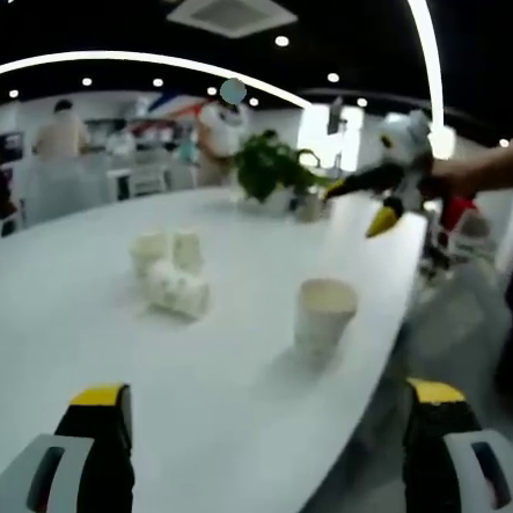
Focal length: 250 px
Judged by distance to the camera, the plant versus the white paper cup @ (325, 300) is farther.
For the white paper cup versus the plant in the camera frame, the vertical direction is down.
